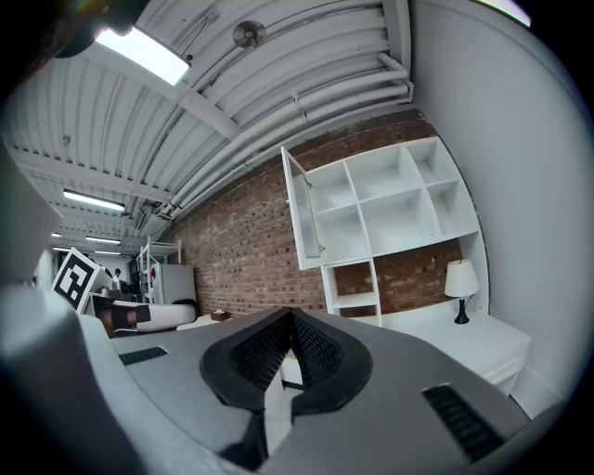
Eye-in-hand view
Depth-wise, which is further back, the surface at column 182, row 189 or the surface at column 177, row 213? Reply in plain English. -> Between the surface at column 182, row 189 and the surface at column 177, row 213, the more distant from the lens is the surface at column 177, row 213.
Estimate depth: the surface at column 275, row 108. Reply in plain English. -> The photo places the surface at column 275, row 108 at a depth of 1.168 metres.
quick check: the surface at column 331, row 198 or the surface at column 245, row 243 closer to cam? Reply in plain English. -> Between the surface at column 331, row 198 and the surface at column 245, row 243, the one that comes first in depth is the surface at column 331, row 198.
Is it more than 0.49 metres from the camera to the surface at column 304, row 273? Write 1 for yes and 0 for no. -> 1
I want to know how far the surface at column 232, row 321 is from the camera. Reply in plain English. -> Measured from the camera, the surface at column 232, row 321 is 0.086 metres away.
